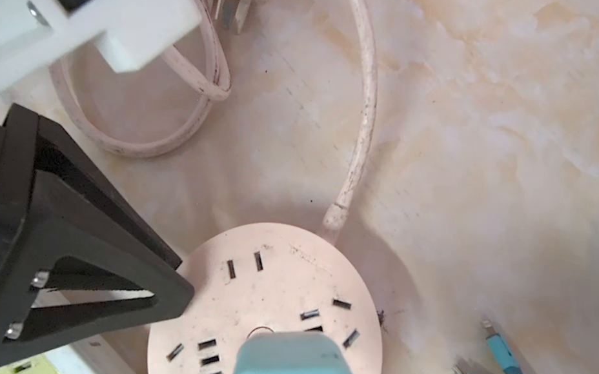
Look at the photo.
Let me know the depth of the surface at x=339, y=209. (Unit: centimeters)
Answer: 21.2 cm
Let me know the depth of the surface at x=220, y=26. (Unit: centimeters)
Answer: 26.4 cm
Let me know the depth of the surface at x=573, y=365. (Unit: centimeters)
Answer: 19.2 cm
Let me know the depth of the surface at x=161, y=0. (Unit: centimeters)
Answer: 12.2 cm
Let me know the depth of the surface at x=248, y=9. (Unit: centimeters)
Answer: 25.7 cm
